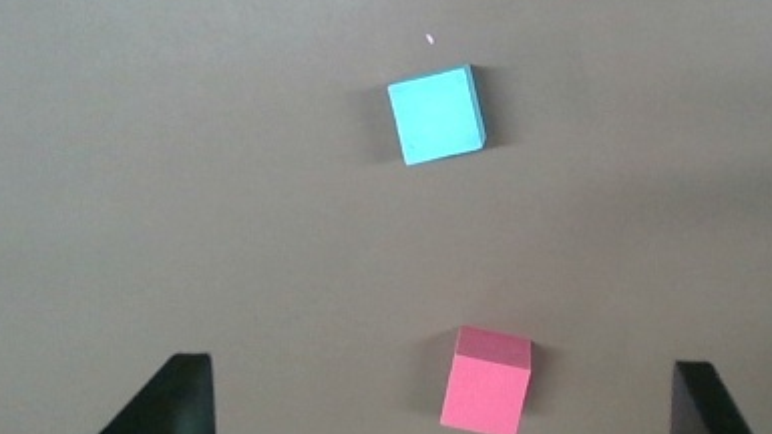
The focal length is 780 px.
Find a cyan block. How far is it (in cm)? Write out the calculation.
Position in the image: (437, 117)
Endpoints: (394, 126), (482, 106)
Span in the image = √((482 - 394)² + (126 - 106)²) = 90 px
True span ≈ 6.7 cm
Depth = focal length × true span / span in the image = 780 × 6.7 / 90 = 58.1 cm
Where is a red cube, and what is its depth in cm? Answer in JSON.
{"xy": [487, 380], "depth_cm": 60.7}
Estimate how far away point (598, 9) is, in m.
0.627
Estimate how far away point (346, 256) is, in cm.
65.6
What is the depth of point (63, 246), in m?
0.659
